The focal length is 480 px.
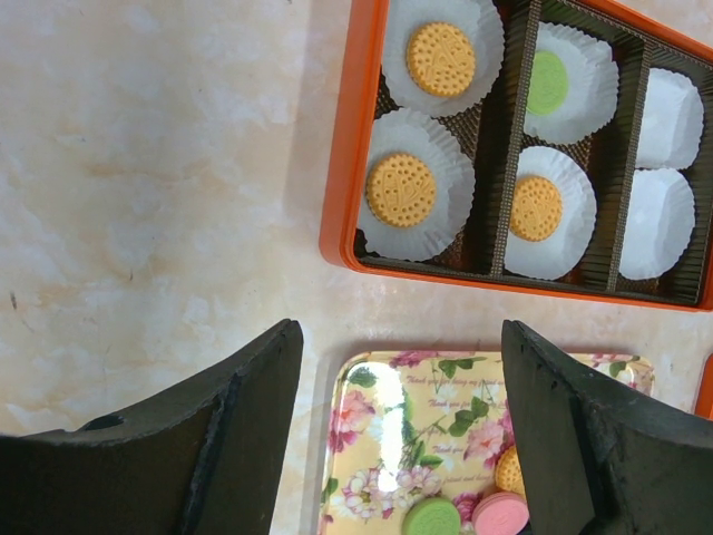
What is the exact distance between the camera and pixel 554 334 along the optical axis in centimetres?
38.5

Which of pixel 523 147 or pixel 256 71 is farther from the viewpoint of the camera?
pixel 523 147

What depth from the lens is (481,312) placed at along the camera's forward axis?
0.360 metres

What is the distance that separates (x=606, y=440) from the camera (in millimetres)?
71

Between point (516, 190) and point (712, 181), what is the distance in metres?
0.184

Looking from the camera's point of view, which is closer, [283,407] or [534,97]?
[283,407]

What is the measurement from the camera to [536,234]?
350 mm

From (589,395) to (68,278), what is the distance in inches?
10.84

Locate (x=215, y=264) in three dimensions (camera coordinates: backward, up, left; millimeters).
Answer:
(-298, 2, 84)

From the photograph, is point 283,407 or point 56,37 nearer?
point 283,407

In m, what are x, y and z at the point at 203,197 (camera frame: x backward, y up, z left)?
(-0.293, 0.041, 0.090)

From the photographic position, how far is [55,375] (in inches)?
10.89

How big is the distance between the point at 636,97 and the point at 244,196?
0.287 metres

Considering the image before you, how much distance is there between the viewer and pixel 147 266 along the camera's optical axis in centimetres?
28.6

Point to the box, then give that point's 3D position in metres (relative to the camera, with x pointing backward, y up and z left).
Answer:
(339, 167), at (-0.292, 0.060, 0.010)

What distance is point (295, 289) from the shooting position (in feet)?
1.030

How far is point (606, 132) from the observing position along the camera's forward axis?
35.4cm

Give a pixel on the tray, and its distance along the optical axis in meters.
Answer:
[409, 424], 0.344 meters

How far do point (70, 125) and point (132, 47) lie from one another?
0.054m
